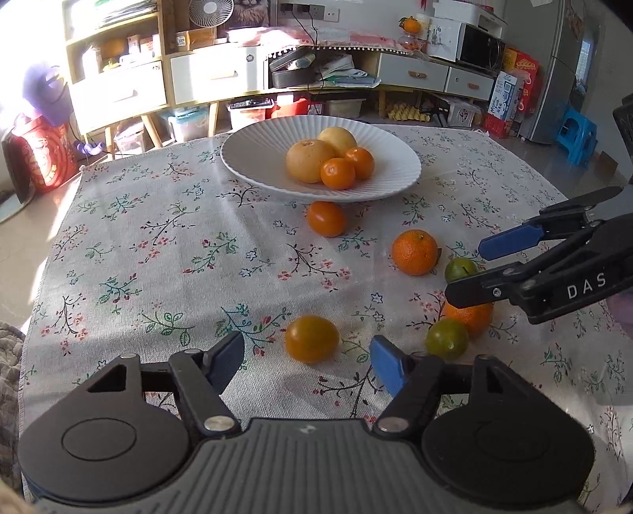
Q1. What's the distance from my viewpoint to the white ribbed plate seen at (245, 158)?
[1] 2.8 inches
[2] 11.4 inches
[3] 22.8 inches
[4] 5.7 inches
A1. [2]

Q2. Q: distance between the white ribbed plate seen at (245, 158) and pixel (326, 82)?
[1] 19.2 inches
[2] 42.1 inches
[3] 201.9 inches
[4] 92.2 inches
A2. [2]

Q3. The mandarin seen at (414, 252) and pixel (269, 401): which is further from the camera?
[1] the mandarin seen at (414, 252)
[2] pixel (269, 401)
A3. [1]

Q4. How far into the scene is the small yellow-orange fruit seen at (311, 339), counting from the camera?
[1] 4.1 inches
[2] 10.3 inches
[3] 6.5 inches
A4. [3]

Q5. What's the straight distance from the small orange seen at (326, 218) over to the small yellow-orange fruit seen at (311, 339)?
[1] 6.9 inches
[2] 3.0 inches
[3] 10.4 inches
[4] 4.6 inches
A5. [4]

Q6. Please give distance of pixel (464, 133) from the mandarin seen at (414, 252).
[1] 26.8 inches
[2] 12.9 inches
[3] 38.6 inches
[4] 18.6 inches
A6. [4]

